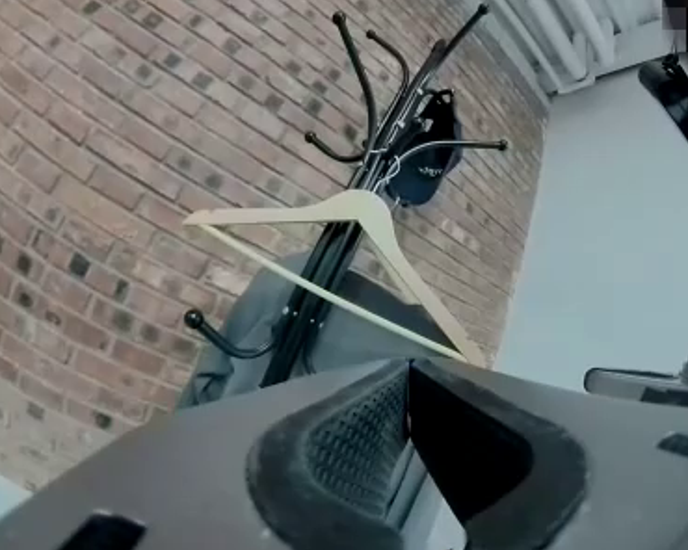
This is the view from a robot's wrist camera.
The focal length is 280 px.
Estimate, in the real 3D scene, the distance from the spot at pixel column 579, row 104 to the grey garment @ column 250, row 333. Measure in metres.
1.796m

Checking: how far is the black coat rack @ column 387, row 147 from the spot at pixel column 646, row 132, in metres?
1.314m

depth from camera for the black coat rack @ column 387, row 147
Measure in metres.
0.415m

